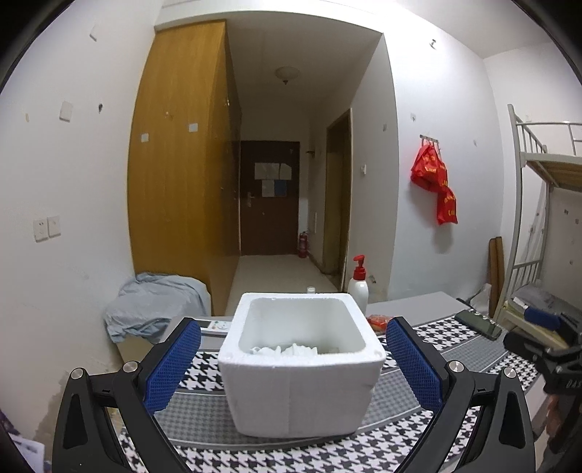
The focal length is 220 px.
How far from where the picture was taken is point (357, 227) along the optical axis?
206.7 cm

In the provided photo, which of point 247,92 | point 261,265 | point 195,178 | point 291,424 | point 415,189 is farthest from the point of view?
point 261,265

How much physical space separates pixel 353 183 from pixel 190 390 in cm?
214.9

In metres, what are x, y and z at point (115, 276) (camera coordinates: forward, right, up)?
(1.060, -1.099, -0.143)

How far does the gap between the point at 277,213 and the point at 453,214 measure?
2.989m

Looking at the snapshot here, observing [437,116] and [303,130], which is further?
[303,130]

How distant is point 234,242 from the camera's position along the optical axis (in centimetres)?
310.2

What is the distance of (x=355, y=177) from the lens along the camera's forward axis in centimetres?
204.4

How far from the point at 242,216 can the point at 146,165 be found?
268.2 cm

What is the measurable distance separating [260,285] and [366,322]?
251.9 cm

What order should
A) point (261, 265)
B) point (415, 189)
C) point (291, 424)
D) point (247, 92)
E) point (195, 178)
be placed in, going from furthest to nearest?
point (261, 265) → point (247, 92) → point (415, 189) → point (195, 178) → point (291, 424)

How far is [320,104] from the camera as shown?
9.511 ft

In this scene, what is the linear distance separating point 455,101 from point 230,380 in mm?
2365

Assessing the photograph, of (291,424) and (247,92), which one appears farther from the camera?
(247,92)

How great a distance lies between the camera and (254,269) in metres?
3.294

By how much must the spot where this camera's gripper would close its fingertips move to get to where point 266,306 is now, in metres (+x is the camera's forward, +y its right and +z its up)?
(0.223, -0.042, -0.051)

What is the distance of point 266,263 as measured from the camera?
3569 millimetres

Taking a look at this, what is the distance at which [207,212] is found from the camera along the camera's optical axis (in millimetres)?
1396

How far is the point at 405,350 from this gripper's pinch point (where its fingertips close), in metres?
0.069

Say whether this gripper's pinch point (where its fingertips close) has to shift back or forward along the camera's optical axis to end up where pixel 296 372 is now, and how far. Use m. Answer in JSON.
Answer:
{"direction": "forward", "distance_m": 0.070}

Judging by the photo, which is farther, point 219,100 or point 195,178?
point 219,100

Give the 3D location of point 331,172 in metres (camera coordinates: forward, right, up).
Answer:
(2.780, 0.513, 1.055)

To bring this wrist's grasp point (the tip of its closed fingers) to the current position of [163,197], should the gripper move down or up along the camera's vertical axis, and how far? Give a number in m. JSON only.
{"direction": "up", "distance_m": 0.398}

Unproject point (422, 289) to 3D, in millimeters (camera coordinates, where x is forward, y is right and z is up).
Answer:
(1607, 1062, -301)

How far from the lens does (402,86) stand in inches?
46.27

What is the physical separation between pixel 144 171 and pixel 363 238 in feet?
6.014

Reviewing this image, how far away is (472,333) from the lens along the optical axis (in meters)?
0.440
